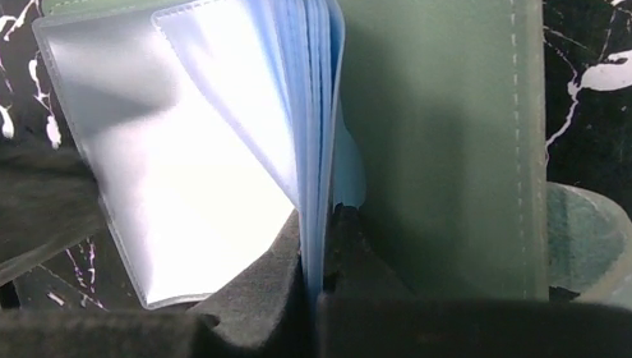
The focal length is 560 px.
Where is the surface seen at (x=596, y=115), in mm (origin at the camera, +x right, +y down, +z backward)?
(61, -14, -116)

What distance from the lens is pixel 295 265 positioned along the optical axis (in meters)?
0.100

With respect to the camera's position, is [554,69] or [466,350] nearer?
[466,350]

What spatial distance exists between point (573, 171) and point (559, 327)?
10.3cm

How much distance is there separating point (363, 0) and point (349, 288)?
53mm

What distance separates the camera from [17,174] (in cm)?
11.5

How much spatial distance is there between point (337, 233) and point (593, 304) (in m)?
0.084

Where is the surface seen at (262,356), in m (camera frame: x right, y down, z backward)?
(-0.004, 0.015, -0.048)

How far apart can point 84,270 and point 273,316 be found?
224mm

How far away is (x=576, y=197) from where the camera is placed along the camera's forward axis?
0.119 metres

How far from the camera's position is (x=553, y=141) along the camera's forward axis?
124 millimetres

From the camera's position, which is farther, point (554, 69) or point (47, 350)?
point (554, 69)

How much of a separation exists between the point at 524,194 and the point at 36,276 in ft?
0.946

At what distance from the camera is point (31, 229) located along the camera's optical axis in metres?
0.119

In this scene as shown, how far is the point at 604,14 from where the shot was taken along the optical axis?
107mm

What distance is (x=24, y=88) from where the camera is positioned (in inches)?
9.16

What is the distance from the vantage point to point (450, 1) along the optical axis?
88 millimetres

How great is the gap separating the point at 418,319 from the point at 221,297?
5.8 centimetres

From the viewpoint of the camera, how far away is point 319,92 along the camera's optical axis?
10.1cm

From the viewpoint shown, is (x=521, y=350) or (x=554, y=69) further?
(x=554, y=69)

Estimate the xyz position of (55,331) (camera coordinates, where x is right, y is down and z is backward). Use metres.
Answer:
(-0.015, 0.009, -0.034)
